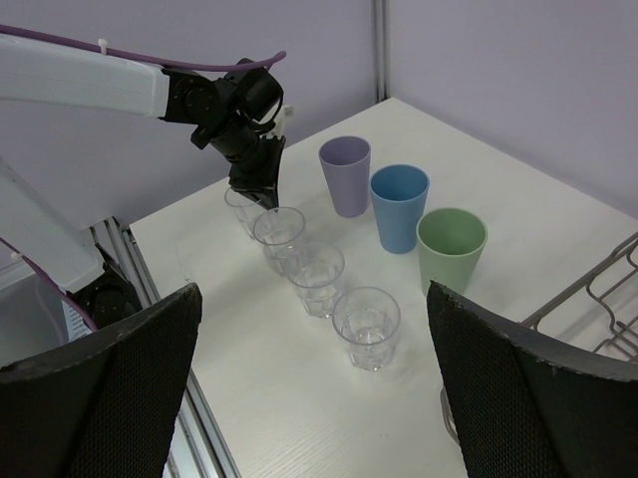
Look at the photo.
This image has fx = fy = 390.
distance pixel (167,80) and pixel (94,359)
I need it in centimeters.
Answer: About 42.3 cm apart.
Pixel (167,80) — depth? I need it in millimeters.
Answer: It's 432 mm away.
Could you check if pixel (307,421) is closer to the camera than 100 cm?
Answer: Yes
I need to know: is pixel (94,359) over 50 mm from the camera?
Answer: Yes
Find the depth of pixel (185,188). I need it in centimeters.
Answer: About 88.5 cm.
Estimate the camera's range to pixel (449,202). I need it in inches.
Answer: Around 27.8 in.
